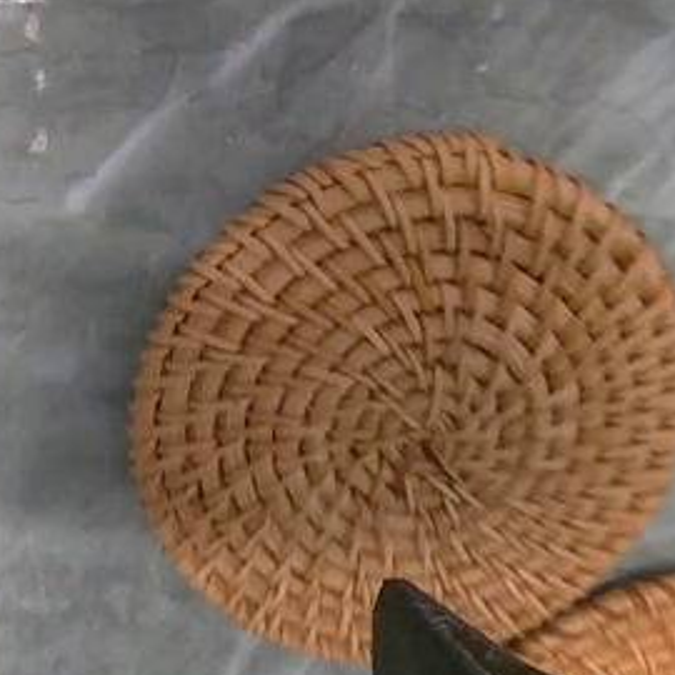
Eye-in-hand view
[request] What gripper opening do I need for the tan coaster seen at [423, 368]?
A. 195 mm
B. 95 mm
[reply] B
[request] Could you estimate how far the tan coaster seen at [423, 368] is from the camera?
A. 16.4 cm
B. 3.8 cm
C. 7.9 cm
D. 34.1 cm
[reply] A
